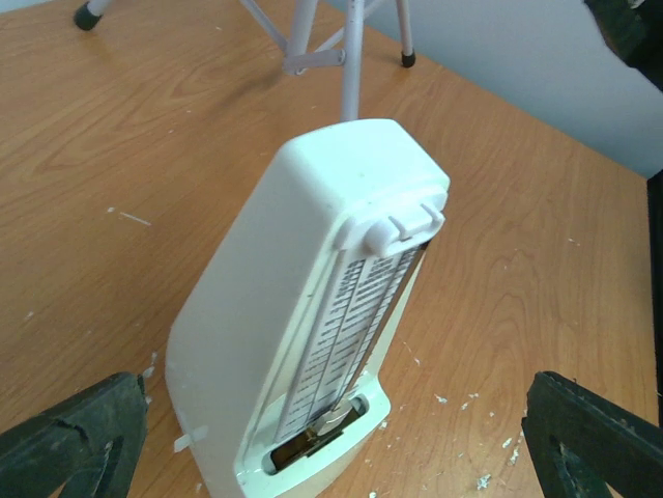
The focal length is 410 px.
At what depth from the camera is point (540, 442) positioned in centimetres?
8.8

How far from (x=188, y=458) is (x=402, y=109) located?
1.410 feet

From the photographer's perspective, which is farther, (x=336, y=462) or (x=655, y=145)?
(x=655, y=145)

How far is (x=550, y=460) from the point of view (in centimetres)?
8.3

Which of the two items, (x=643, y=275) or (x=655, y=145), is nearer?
(x=643, y=275)

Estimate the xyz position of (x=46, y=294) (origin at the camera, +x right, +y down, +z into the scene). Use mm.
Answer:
(-176, 27, 251)

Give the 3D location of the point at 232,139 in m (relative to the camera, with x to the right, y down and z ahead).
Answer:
(-0.090, -0.104, 0.380)

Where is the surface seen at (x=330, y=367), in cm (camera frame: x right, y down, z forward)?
(0.1, 4.0, 13.8)

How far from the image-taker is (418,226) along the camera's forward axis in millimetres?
91

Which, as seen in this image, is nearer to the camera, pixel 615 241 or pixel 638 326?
pixel 638 326

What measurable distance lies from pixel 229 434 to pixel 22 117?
1.068 feet

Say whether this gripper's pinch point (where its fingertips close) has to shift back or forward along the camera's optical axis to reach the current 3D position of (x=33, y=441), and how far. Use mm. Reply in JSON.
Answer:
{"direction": "back", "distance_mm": 33}

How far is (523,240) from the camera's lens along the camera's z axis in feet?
1.34

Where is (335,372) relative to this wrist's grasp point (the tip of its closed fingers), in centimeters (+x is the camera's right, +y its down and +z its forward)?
(0.1, 0.8, 4.8)

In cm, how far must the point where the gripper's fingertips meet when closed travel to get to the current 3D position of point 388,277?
3.6

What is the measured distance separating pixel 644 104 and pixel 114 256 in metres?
0.67

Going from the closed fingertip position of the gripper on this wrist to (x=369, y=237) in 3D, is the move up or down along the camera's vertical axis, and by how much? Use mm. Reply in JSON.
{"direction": "up", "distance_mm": 38}

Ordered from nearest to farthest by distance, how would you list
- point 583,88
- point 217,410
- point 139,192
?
point 217,410
point 139,192
point 583,88

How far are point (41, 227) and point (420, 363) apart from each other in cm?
28.2

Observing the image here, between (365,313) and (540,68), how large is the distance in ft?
2.00

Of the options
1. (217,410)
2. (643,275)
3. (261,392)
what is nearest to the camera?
(261,392)

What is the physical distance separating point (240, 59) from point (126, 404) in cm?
45.8

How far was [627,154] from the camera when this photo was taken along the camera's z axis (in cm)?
58.6

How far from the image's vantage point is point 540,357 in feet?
1.07

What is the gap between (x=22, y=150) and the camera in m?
0.31

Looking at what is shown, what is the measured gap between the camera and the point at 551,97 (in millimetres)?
589

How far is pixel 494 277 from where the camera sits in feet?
1.20
